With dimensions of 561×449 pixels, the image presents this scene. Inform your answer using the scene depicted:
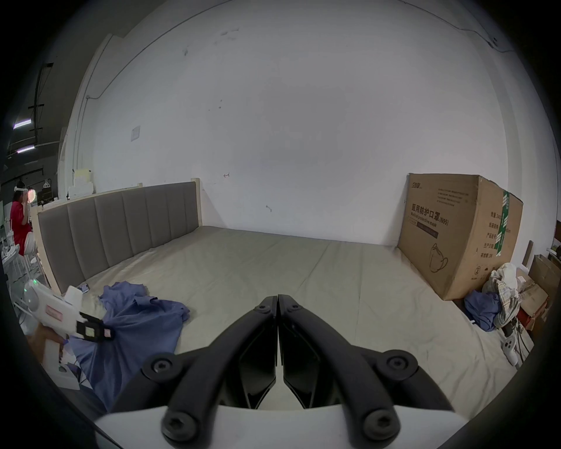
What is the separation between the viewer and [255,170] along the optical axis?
1.090 meters

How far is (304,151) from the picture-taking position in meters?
0.984

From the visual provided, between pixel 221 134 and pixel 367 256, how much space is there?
1269 mm

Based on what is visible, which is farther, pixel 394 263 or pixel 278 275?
pixel 394 263

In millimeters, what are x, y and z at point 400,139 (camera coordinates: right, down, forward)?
(774, -552, 799)

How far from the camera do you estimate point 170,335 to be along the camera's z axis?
12.12 inches

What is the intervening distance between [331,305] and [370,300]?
14.4cm

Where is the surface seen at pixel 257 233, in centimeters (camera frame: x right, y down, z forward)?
(-16.0, 5.9, 112.5)

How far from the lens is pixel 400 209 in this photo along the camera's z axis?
36.28 inches

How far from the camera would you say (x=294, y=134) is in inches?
38.12

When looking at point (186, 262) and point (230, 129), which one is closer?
point (186, 262)

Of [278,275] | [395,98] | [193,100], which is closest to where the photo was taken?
[278,275]

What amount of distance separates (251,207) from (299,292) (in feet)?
2.517

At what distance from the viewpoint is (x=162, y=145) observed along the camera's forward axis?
1.218m

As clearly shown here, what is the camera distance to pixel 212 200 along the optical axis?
4.029ft

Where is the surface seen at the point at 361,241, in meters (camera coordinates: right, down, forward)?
(0.552, 0.109, 1.046)

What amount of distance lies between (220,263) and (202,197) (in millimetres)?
761

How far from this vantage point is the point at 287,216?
112.1 cm

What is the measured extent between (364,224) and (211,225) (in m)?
1.154

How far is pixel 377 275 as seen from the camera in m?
0.633

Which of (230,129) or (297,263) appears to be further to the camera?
(230,129)

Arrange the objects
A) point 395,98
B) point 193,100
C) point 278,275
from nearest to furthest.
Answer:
point 278,275, point 395,98, point 193,100

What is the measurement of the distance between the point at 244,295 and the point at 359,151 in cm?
100.0
